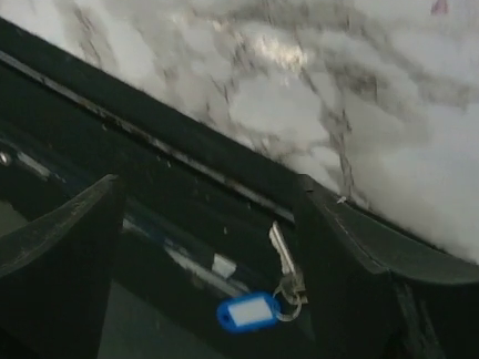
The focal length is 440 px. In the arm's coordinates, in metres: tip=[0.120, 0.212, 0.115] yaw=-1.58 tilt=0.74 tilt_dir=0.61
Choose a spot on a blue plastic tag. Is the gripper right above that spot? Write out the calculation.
Blue plastic tag: pixel (250, 313)
Spot straight below the gripper: (301, 114)
Error right in the picture ≈ -0.027 m
Error up in the picture ≈ -0.137 m
Picture right, in the arm's axes = (cos(yaw), sin(yaw)) = (cos(-1.58), sin(-1.58)) = (-0.009, -1.000)
Picture up, in the arm's axes = (-sin(yaw), cos(yaw)) = (1.000, -0.009)
Move = error right × picture right + error up × picture up = -0.027 × (-0.009, -1.000) + (-0.137) × (1.000, -0.009) = (-0.137, 0.028) m
New position = tip + move = (0.120, 0.212) + (-0.137, 0.028) = (-0.017, 0.240) m
Distance to move = √((-0.137)² + 0.028²) = 0.140 m
Lined up (within 0.02 m)? 0.140 ≥ 0.02, so no
